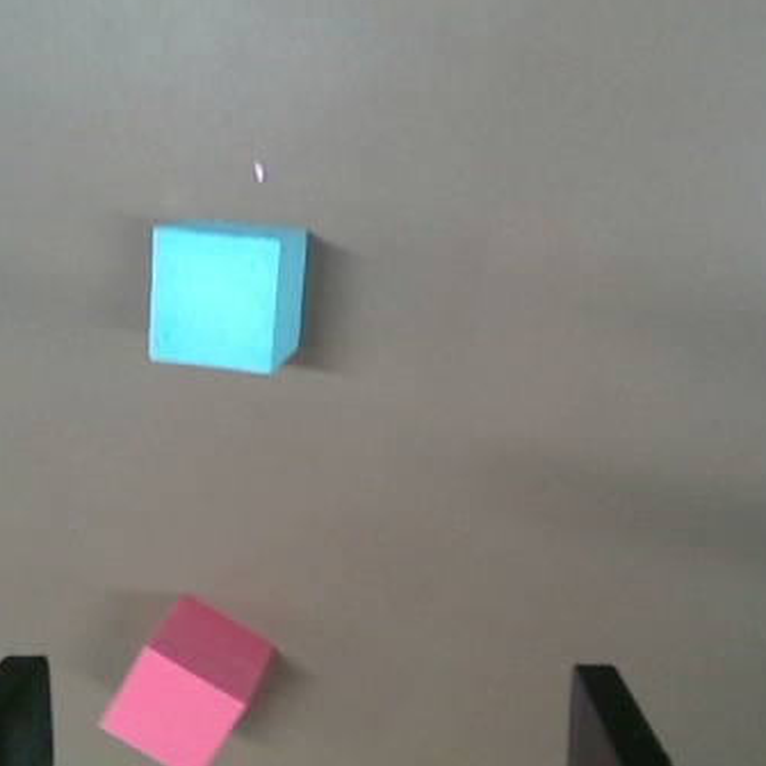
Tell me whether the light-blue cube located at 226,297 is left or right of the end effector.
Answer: That's left.
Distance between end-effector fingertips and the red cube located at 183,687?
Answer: It's 32.1 cm.
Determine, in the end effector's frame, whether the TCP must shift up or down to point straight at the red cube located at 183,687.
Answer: You'd move down.
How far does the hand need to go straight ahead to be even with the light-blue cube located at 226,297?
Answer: That'd be 24.2 cm.
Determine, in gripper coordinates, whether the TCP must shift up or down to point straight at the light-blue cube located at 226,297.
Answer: The gripper should go up.
